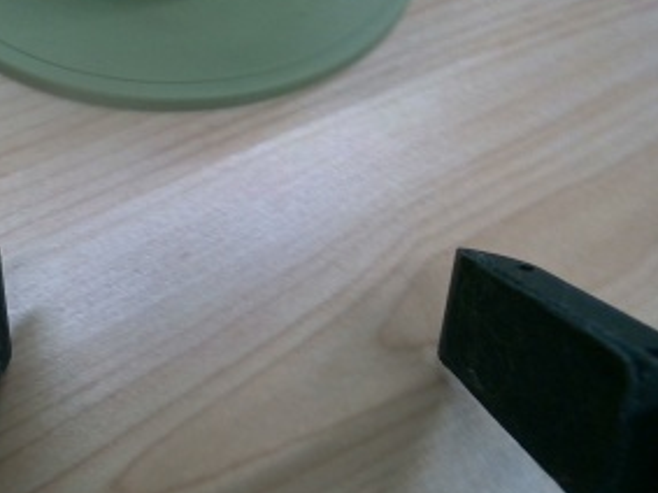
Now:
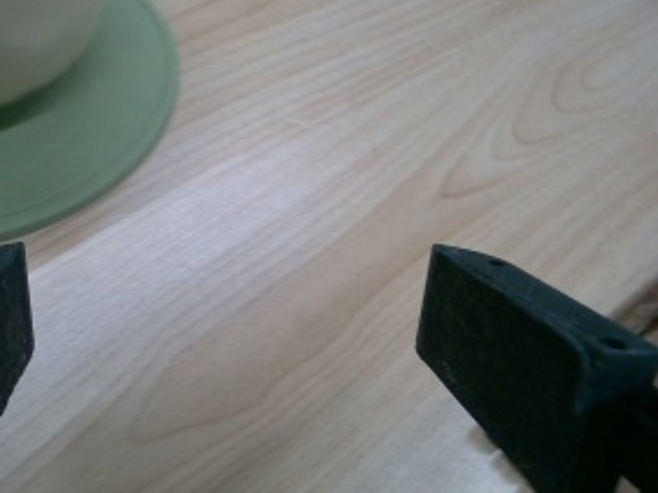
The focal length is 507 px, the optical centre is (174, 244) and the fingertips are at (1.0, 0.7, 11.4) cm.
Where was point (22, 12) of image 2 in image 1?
out of view
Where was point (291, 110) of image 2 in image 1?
[557, 6]
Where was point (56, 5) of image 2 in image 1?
out of view
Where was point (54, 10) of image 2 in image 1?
out of view
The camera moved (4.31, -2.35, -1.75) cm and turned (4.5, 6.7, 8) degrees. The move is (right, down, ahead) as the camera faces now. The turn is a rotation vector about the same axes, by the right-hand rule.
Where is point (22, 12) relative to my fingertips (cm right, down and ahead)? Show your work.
Match in image 1: out of view, so can't triangulate
Depth ~ 12.1 cm
Right of the camera = (x - centre x) * depth / focal length = (22 - 174) * 12.1 / 507 = -3.6 cm
Down from the camera = (y - centre y) * depth / focal length = (12 - 244) * 12.1 / 507 = -5.5 cm
Offset = (right, down, depth) - fingertips = (-3.6, -5.5, 12.1) - (1.0, 0.7, 11.4) = (-4.6, -6.2, 0.7) cm
Would closing now pinch that exact spot? no
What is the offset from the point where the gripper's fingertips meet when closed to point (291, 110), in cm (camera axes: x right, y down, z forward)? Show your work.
Match in image 1: (557, 6)
Lens distortion: small
Without the rotation = (557, 6) rotated by (-4.5, -6.7, -8) degrees = (431, 26)
Parallax in x = 431 - 291 = 140 px
Pixels from centre = 431 - 174 = 257 px
Depth = (focal length * move right - pixels from centre * move ahead) / parallax = (507 * 4.31 - 257 * (-1.75)) / 140 = (2185.17 - (-449.75)) / 140 = 2634.92 / 140 = 18.8 cm
Right of the camera = (x - centre x) * depth / focal length = (291 - 174) * 18.8 / 507 = 4.3 cm
Down from the camera = (y - centre y) * depth / focal length = (110 - 244) * 18.8 / 507 = -5.0 cm
Offset = (right, down, depth) - fingertips = (4.3, -5.0, 18.8) - (1.0, 0.7, 11.4) = (3.3, -5.7, 7.4) cm
Would closing now pinch that exact spot? no
